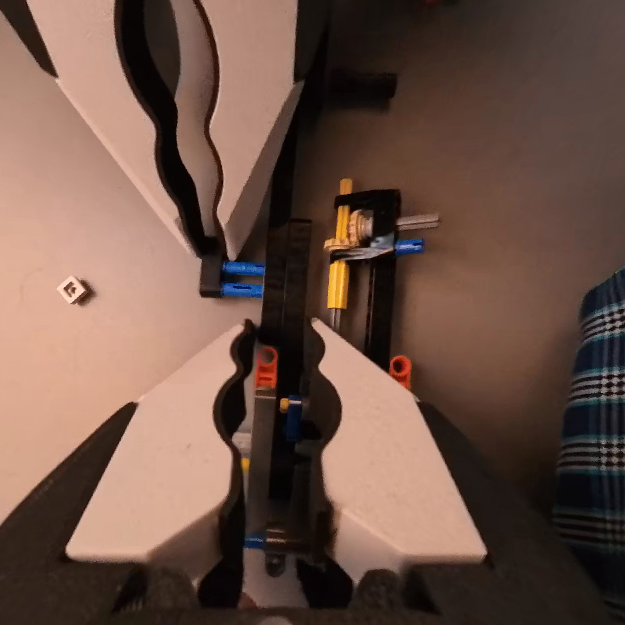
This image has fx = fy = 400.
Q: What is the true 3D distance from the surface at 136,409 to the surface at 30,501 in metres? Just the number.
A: 0.028
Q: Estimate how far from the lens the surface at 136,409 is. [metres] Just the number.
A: 0.086
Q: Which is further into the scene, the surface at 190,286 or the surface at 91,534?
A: surface at 190,286
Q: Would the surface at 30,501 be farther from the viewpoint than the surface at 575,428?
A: Nope
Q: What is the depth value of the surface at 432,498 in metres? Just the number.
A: 0.070
